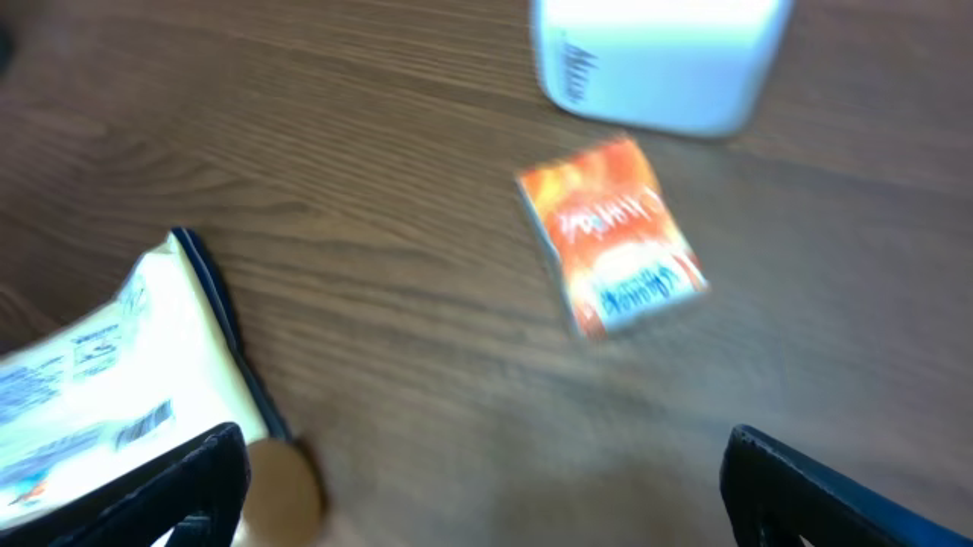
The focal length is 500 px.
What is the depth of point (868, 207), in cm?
19.8
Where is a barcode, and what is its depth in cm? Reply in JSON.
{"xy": [143, 426], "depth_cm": 21.2}
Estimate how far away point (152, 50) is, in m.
0.35
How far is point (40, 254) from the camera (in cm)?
31.9
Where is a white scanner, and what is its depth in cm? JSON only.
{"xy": [649, 63], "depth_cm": 19.7}
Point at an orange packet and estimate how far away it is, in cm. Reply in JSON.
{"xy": [627, 265], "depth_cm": 18.5}
